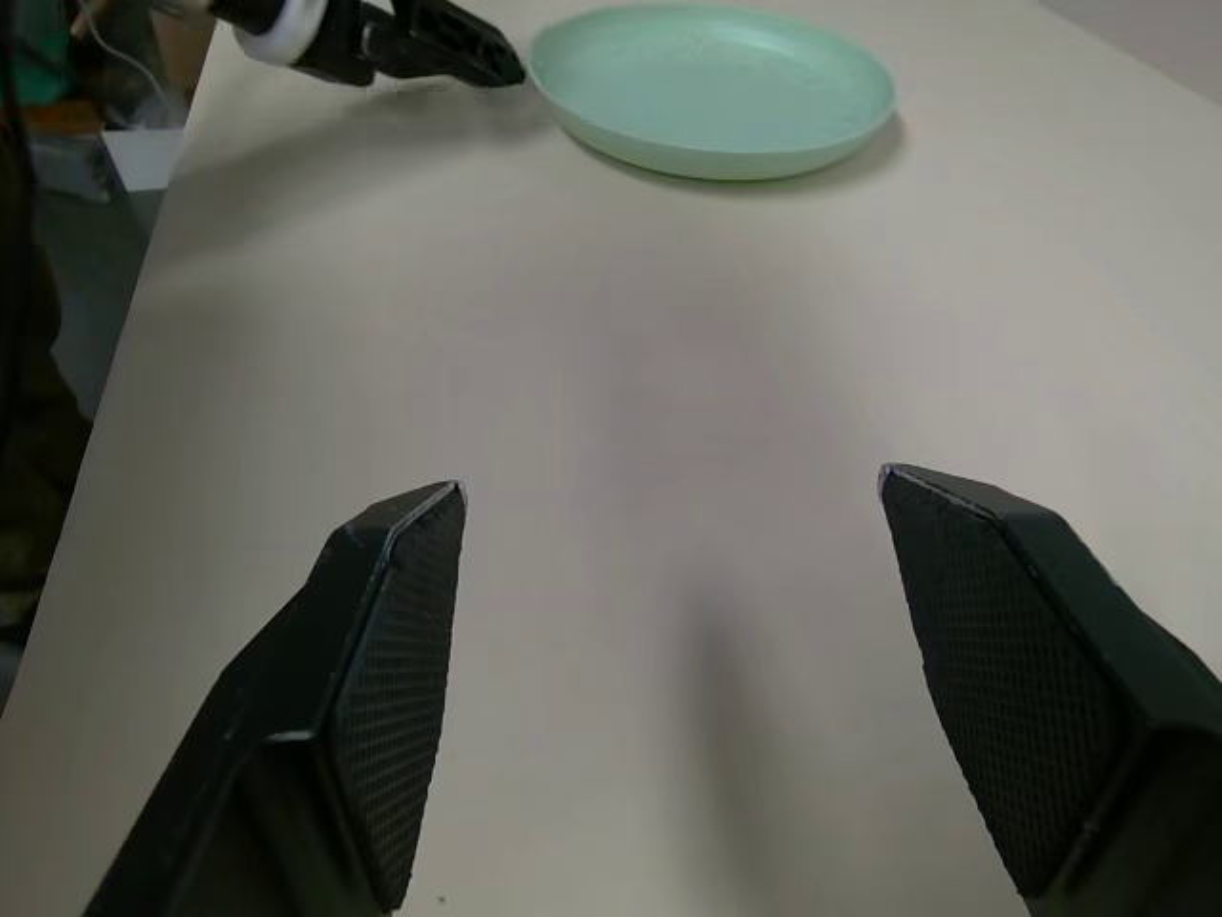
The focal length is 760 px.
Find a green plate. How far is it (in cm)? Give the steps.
Pixel: (774, 90)
Opposite edges: (543, 92), (892, 92)
Size in the image = 892 - 543 = 349 px
Real size ≈ 18.7 cm
Depth = focal length × real size / size in the image = 760 × 18.7 / 349 = 40.7 cm
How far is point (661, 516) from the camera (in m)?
0.220
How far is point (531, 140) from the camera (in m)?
0.379
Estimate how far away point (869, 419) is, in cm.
25.0
